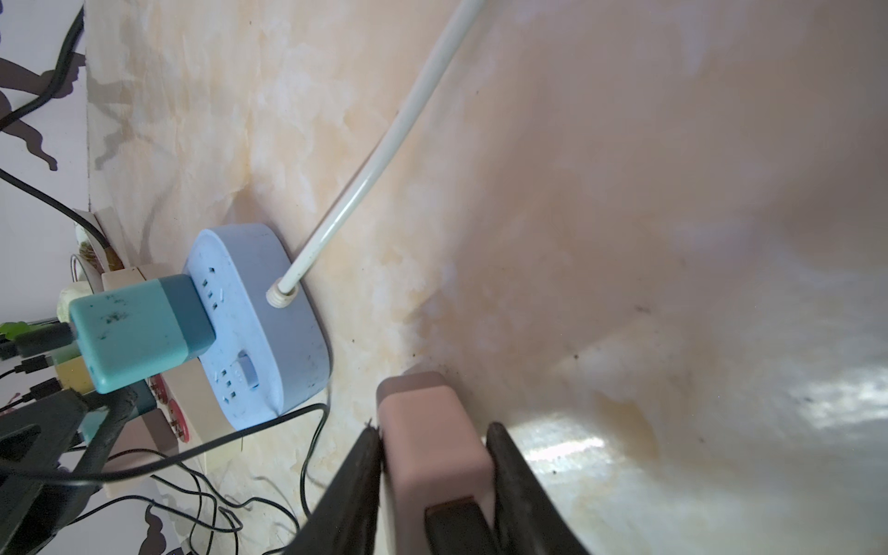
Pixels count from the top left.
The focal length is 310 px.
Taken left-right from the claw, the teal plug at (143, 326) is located 5.6in to the left.
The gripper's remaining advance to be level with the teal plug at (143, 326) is 2.4in.
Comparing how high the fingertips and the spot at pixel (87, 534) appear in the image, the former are higher.
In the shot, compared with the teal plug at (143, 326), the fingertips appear lower.
